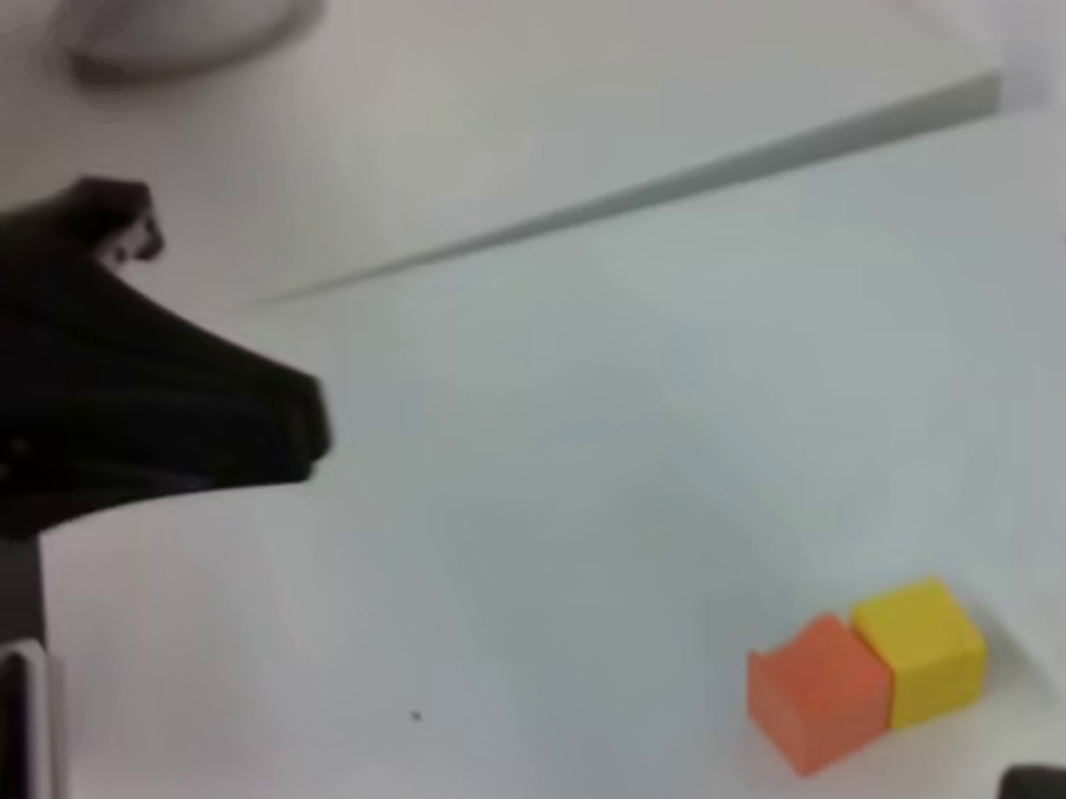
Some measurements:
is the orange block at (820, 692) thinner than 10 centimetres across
Yes
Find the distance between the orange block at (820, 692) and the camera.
419 millimetres or so.
